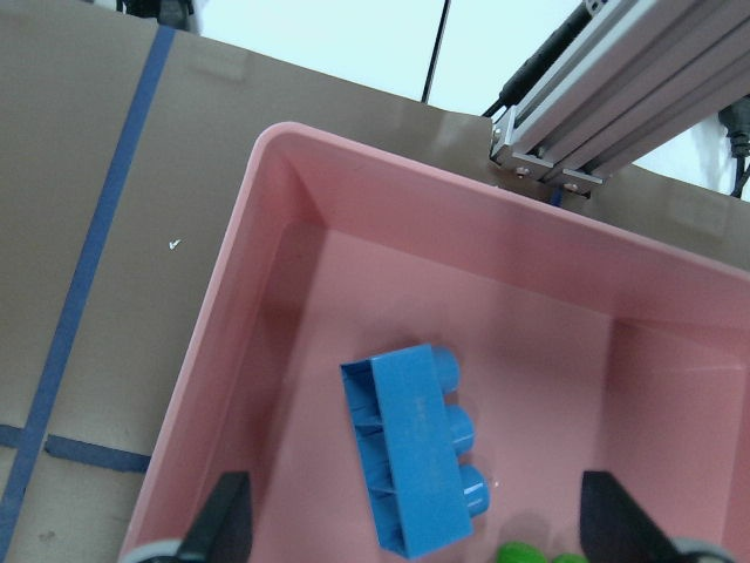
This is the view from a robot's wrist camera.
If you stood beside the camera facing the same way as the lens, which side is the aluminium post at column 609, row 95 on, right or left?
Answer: right
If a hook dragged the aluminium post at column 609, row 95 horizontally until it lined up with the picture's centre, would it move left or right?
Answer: left
